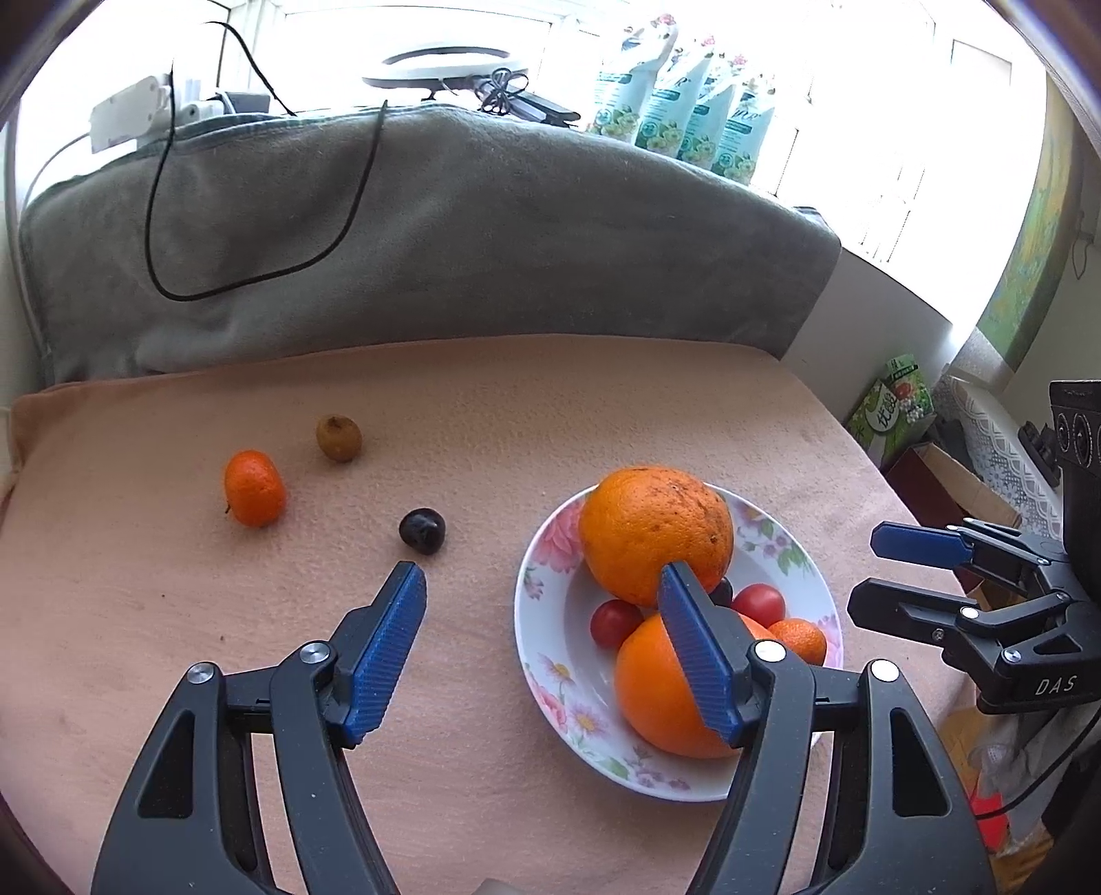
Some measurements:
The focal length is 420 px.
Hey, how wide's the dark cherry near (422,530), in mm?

Something like 24 mm.

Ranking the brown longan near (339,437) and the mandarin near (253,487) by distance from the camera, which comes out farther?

My answer is the brown longan.

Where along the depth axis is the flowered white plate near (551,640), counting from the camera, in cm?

17.0 cm or so.

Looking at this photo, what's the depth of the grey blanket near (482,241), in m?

The grey blanket near (482,241) sits about 0.261 m away.

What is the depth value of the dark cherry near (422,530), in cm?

The dark cherry near (422,530) sits about 20.4 cm away.

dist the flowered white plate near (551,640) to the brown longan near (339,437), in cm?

~16.3 cm

